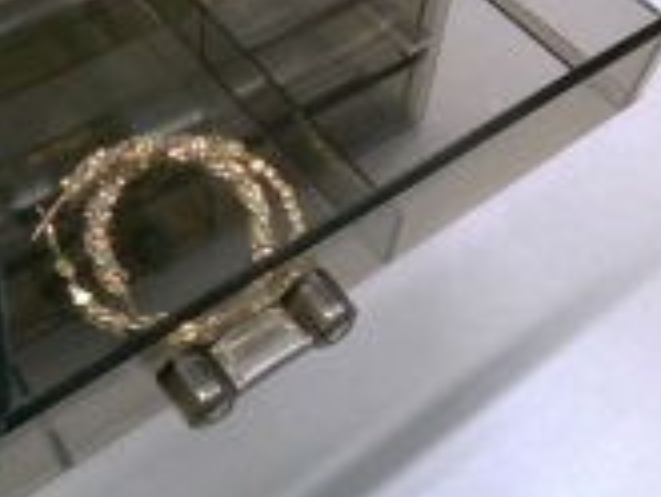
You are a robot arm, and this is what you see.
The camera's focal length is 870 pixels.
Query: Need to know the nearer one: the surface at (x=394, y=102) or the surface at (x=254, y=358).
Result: the surface at (x=254, y=358)
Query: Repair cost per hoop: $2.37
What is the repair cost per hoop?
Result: $2.37
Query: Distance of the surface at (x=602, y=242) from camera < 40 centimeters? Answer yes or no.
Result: yes
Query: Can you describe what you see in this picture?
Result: Gold-coloured, hoop-shaped jewelry sits in an open, see-through smoky drawer with a handle on its front, above a pale surface.
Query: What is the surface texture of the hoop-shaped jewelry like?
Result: Bumpy and beaded-looking
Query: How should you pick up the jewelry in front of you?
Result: Grip it lightly by the edge and lift it slowly so it doesn't bend or snag.
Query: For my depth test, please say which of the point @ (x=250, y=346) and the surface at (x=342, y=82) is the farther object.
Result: the surface at (x=342, y=82)
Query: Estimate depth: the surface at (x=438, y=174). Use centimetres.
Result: roughly 15.7 centimeters
